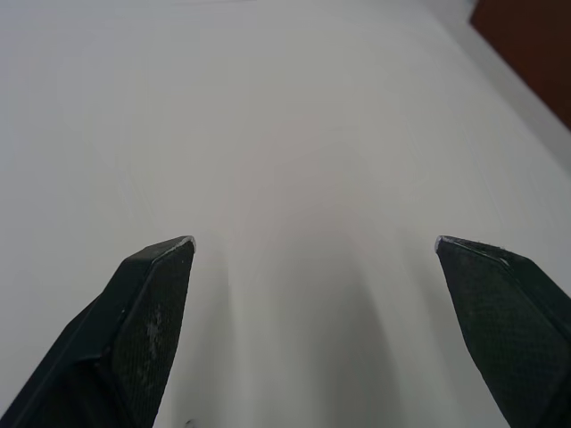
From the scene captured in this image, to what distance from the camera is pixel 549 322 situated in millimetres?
59

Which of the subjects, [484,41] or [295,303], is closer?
[295,303]

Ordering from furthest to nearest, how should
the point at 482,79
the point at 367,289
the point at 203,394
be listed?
the point at 482,79 → the point at 367,289 → the point at 203,394

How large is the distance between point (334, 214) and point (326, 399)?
7.1 cm

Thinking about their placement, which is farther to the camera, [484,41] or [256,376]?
[484,41]

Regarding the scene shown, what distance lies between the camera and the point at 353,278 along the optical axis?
0.132 metres

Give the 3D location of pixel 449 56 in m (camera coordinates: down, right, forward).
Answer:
(-0.099, 0.103, 0.219)

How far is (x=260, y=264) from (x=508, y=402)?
0.087 m

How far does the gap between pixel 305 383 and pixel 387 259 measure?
0.055 m

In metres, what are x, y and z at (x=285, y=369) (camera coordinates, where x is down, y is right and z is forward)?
(0.050, 0.000, 0.113)

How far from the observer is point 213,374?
11.0cm

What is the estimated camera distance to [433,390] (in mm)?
107

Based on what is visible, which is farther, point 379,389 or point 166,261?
point 379,389

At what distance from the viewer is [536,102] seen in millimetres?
195

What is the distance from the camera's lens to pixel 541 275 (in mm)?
68

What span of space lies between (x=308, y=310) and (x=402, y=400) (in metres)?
0.040

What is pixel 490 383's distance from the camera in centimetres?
7.5

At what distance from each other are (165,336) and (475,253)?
7.2cm

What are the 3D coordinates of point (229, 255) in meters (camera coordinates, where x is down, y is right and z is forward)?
(0.016, -0.021, 0.135)

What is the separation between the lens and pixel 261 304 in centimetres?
12.5

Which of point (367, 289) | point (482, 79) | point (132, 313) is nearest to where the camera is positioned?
point (132, 313)

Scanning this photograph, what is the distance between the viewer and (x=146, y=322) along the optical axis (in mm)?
66
